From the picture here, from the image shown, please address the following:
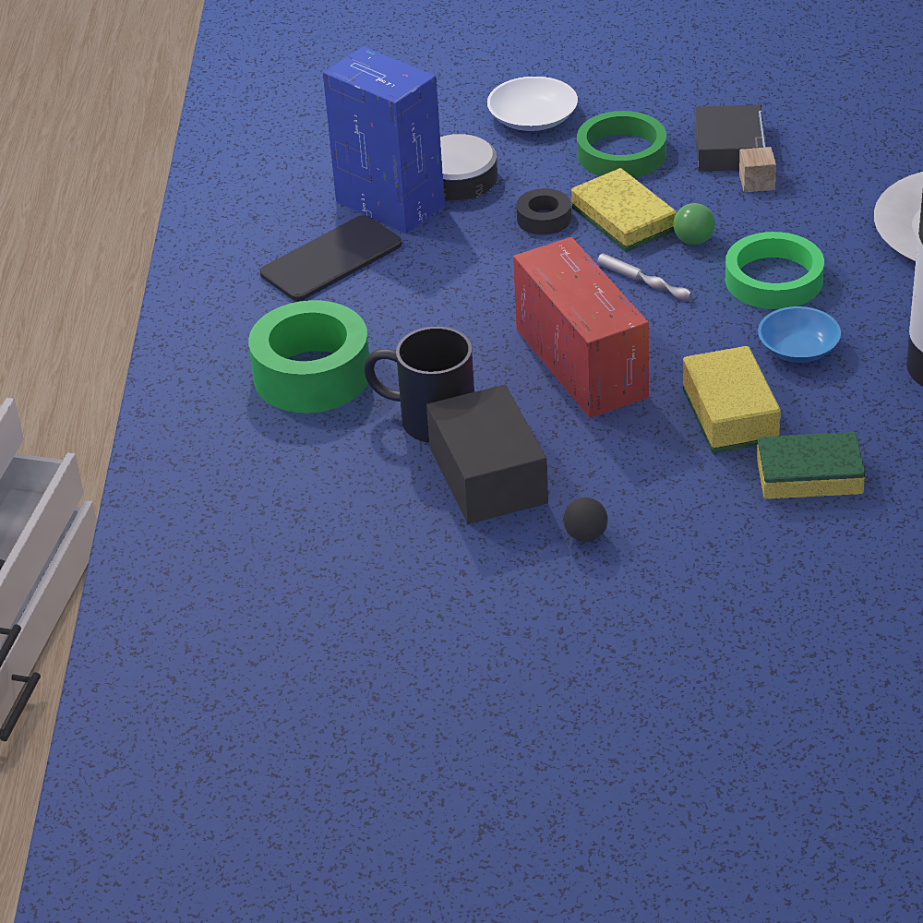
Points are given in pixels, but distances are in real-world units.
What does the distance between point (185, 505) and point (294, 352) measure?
23.5 centimetres

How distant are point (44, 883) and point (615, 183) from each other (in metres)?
1.017

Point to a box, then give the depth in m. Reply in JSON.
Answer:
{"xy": [726, 135], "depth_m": 2.559}

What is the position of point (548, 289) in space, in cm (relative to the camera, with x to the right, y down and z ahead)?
(8.3, -16.4, 226.4)

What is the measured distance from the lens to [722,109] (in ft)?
8.521

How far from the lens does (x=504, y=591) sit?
2.090 m

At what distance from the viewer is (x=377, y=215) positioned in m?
2.515

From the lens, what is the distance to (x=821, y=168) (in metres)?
2.553

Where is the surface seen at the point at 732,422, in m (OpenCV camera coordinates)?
(0.249, -0.036, 2.192)

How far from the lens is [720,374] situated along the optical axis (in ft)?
7.343

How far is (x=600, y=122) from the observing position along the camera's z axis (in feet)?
8.538

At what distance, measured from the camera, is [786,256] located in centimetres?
243.2

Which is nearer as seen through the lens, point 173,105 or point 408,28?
point 408,28

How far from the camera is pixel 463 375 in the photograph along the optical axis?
2.207 meters

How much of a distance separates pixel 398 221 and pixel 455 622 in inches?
23.12

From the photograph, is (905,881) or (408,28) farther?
(408,28)

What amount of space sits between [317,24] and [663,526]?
0.965 metres
